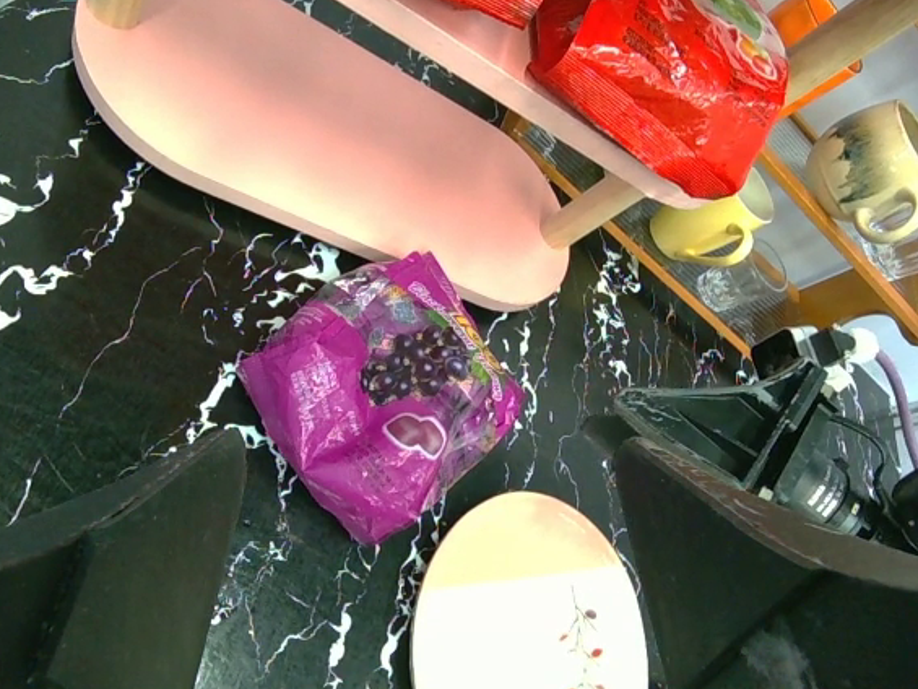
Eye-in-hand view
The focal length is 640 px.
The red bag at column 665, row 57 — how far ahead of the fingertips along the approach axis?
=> about 0.207 m
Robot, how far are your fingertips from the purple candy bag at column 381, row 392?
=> about 0.224 m
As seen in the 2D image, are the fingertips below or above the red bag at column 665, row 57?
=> below
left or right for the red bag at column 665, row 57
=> right
